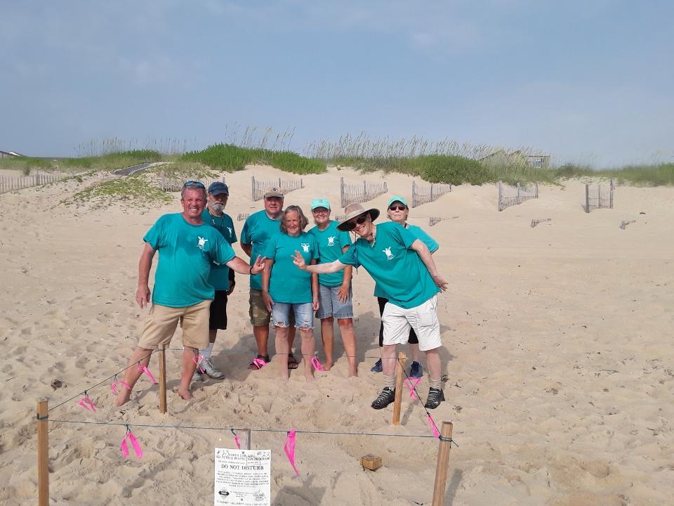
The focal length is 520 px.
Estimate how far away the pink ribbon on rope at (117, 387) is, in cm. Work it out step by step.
Edge pixels: (122, 380), (112, 392)
Actual size ≈ 13.4 cm
Size in pixels = √((122 − 112)² + (392 − 380)²) = 16 px
Distance = focal length × actual size / size in pixels = 520 × 13.4 / 16 = 435.5 cm
